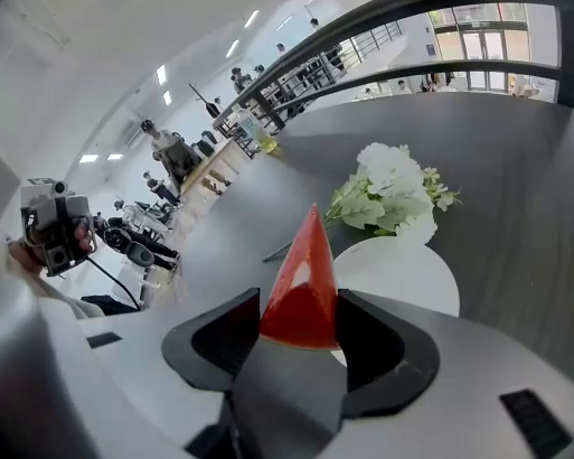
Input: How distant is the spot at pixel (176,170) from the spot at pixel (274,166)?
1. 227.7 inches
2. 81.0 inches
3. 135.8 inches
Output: 2.
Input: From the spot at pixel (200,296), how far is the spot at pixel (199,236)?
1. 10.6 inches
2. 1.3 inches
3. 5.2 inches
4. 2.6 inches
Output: 1.
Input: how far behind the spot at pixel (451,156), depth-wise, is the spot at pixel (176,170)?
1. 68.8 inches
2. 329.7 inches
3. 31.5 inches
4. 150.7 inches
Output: 1.
